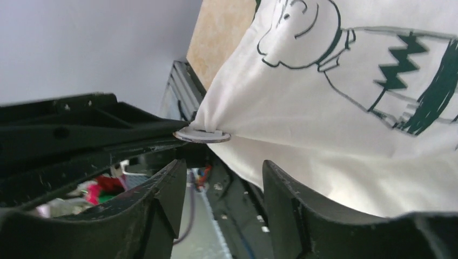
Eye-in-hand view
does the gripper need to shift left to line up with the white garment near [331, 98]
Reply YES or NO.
NO
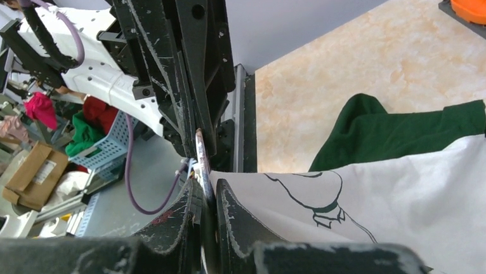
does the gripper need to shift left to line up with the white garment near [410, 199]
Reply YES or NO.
NO
